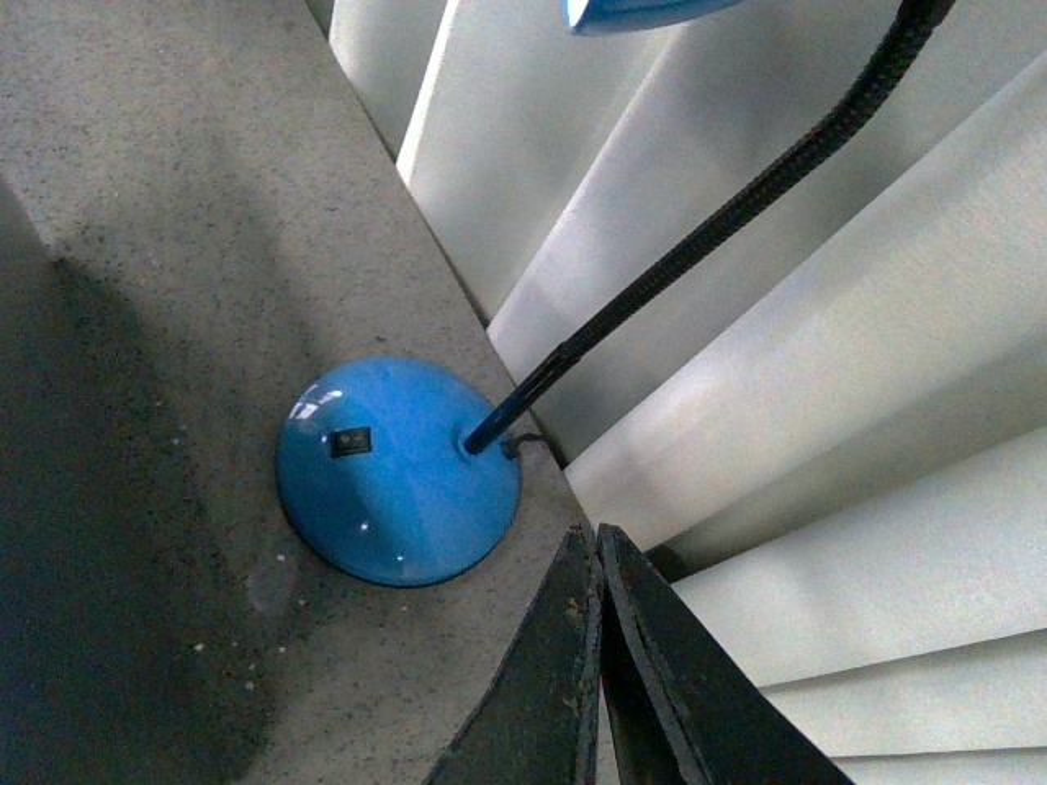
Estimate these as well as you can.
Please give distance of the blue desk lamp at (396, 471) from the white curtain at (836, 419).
Approx. 21.4 cm
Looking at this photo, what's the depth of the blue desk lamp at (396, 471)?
Approx. 34.7 cm
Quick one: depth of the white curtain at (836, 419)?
Approx. 26.7 cm
